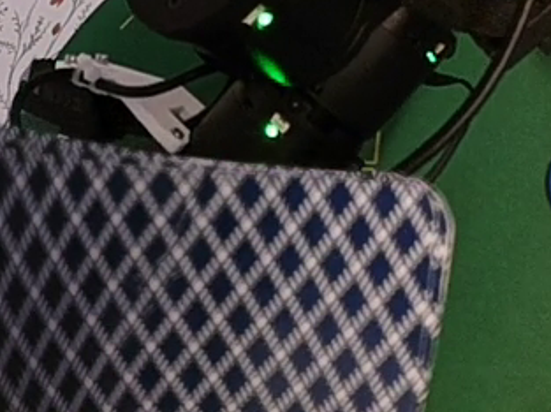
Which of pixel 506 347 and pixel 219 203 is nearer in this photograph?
pixel 219 203

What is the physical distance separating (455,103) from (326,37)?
18.8 cm

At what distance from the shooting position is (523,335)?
0.944 ft

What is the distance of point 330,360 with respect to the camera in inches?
2.16

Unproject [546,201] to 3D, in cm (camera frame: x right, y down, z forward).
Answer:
(14.6, 0.2, 30.3)

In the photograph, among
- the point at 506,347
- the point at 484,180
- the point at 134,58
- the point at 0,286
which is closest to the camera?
the point at 0,286

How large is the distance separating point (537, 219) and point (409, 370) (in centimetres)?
27.7

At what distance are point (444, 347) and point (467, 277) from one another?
0.038m

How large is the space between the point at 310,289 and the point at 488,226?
27.7 cm

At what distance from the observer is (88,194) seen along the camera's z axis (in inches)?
1.95

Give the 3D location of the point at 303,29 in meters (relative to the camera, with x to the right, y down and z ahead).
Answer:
(0.008, -0.047, 0.157)

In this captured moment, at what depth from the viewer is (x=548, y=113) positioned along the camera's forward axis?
315mm

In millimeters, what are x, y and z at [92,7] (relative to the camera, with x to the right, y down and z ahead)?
(-142, -155, 436)

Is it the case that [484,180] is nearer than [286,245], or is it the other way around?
[286,245]

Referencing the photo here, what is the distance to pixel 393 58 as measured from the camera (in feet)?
0.635

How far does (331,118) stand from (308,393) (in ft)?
0.527

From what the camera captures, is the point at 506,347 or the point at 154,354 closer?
the point at 154,354

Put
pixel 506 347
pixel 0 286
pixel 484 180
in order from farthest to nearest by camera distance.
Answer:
pixel 484 180 > pixel 506 347 > pixel 0 286

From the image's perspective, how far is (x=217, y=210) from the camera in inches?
2.07

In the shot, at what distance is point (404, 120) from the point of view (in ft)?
1.111

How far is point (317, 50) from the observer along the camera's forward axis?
0.168 meters

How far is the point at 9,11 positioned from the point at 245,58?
39.6 centimetres

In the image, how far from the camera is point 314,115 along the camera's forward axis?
0.678ft
